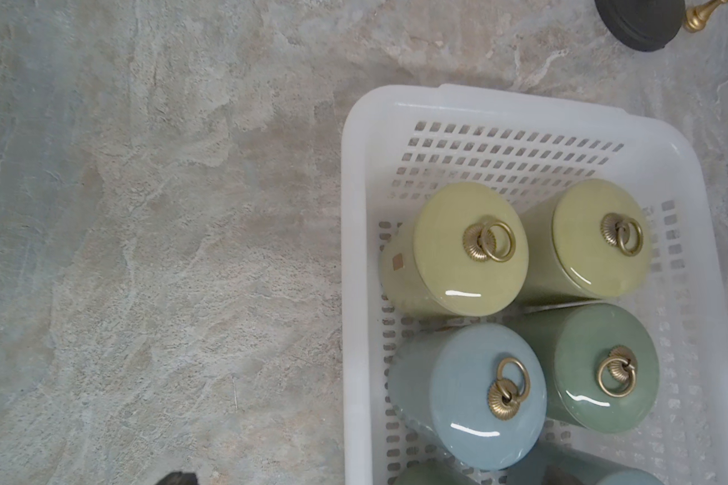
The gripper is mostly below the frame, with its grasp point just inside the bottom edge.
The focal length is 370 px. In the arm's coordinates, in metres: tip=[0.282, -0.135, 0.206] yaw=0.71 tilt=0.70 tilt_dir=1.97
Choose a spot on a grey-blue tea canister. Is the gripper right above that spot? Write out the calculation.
Grey-blue tea canister: pixel (466, 384)
Where the gripper would land: (310, 391)
Error right in the picture ≈ 0.079 m
Error up in the picture ≈ 0.011 m
Picture right, in the arm's axes = (cos(yaw), sin(yaw)) = (cos(0.71), sin(0.71)) = (0.758, 0.652)
Picture up, in the arm's axes = (-sin(yaw), cos(yaw)) = (-0.652, 0.758)
Move = error right * picture right + error up * picture up = 0.079 * (0.758, 0.652) + 0.011 * (-0.652, 0.758) = (0.053, 0.060) m
New position = tip + move = (0.282, -0.135) + (0.053, 0.060) = (0.335, -0.075) m
Length of the move = sqrt(0.053^2 + 0.060^2) = 0.080 m
Lined up (within 0.02 m)? 0.080 >= 0.02, so no
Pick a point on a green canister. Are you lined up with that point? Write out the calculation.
Green canister: pixel (592, 344)
Where the gripper would land: (310, 391)
Error right in the picture ≈ 0.170 m
Error up in the picture ≈ 0.032 m
Picture right, in the arm's axes = (cos(yaw), sin(yaw)) = (cos(0.71), sin(0.71)) = (0.758, 0.652)
Picture up, in the arm's axes = (-sin(yaw), cos(yaw)) = (-0.652, 0.758)
Move = error right * picture right + error up * picture up = 0.170 * (0.758, 0.652) + 0.032 * (-0.652, 0.758) = (0.108, 0.135) m
New position = tip + move = (0.282, -0.135) + (0.108, 0.135) = (0.390, 0.000) m
Length of the move = sqrt(0.108^2 + 0.135^2) = 0.173 m
Lined up (within 0.02 m)? 0.173 >= 0.02, so no
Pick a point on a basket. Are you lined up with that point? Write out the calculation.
Basket: pixel (426, 139)
Where the gripper would land: (310, 391)
Error right in the picture ≈ 0.063 m
Error up in the picture ≈ 0.158 m
Picture right, in the arm's axes = (cos(yaw), sin(yaw)) = (cos(0.71), sin(0.71)) = (0.758, 0.652)
Picture up, in the arm's axes = (-sin(yaw), cos(yaw)) = (-0.652, 0.758)
Move = error right * picture right + error up * picture up = 0.063 * (0.758, 0.652) + 0.158 * (-0.652, 0.758) = (-0.055, 0.161) m
New position = tip + move = (0.282, -0.135) + (-0.055, 0.161) = (0.227, 0.026) m
Length of the move = sqrt((-0.055)^2 + 0.161^2) = 0.170 m
Lined up (within 0.02 m)? 0.170 >= 0.02, so no
